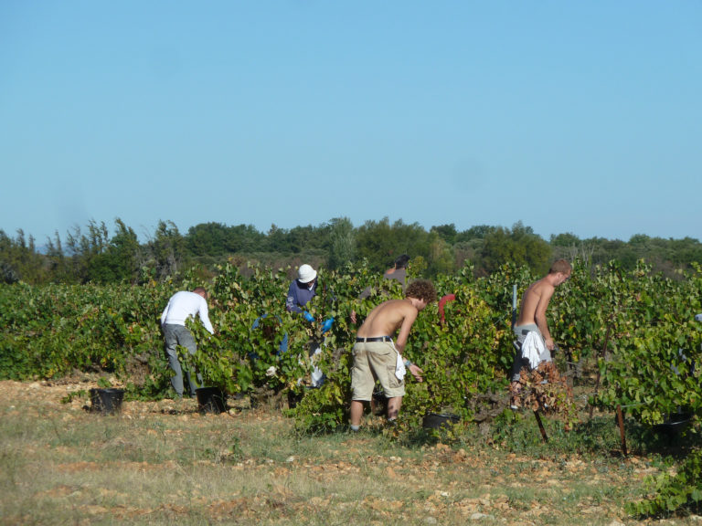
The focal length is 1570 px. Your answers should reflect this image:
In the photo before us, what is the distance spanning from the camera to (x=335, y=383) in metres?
13.6

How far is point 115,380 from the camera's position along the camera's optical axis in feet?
72.5

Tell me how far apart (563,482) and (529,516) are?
1.61 meters

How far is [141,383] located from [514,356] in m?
5.53

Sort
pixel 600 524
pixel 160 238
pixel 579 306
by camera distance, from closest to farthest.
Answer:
pixel 600 524
pixel 579 306
pixel 160 238

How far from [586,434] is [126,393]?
7.24 meters

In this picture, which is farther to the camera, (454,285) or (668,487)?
(454,285)

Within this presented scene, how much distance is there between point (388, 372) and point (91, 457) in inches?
122

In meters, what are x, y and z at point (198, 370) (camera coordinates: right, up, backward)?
(-1.52, -1.07, -15.72)

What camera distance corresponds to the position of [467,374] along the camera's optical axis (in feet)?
41.9

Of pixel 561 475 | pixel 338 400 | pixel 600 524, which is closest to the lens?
pixel 600 524

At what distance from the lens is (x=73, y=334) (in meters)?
23.7

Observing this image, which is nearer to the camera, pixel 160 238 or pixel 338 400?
pixel 338 400

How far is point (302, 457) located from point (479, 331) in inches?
107

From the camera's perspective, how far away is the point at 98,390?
15.4m

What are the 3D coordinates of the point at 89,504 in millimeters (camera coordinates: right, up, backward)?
(-1338, -1235, -8023)

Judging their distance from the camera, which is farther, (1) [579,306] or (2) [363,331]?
(1) [579,306]

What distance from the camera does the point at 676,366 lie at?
11922mm

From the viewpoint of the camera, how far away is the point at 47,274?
249ft

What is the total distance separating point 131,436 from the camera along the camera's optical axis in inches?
490

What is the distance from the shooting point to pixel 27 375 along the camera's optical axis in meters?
23.1

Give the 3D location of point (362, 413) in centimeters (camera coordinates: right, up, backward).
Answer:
(10, -132, -1380)

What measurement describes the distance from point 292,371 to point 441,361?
225cm
